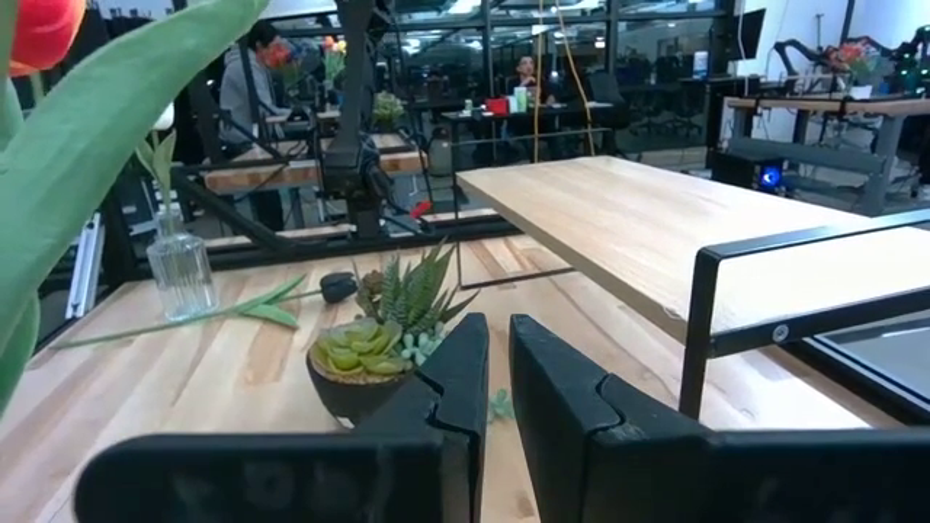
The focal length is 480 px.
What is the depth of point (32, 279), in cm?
6.7
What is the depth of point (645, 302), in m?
0.219
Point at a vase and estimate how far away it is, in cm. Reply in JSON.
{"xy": [176, 253], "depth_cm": 54.5}
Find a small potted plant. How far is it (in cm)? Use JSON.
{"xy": [366, 353], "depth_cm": 33.3}
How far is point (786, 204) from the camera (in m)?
0.338
